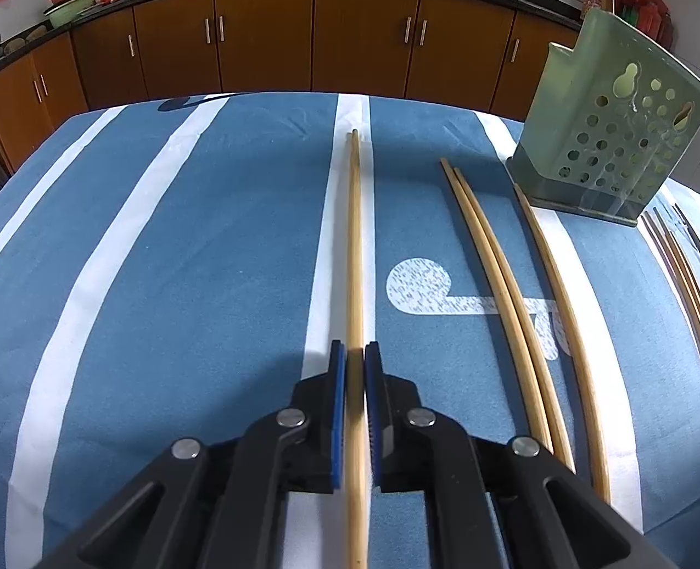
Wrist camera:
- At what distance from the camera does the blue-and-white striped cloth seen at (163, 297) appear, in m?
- Approximately 0.139 m.
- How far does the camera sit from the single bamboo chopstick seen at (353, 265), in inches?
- Approximately 6.2 in.
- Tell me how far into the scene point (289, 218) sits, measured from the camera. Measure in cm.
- Approximately 17.5 cm.
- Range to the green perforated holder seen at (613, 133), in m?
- Approximately 0.147 m.
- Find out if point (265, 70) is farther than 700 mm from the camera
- Yes.
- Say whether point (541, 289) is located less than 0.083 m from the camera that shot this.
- No.
